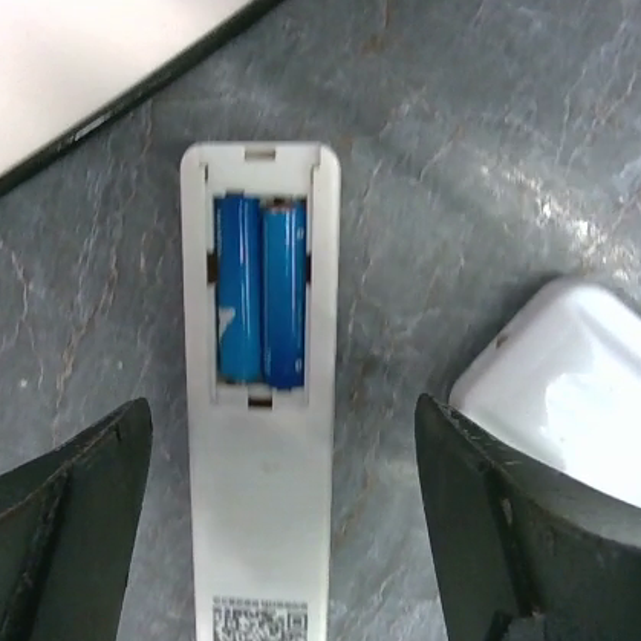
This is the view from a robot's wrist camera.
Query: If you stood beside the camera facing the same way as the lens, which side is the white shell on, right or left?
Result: right
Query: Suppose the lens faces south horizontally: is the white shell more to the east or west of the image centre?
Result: west
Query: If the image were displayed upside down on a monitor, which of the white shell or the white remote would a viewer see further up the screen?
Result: the white remote
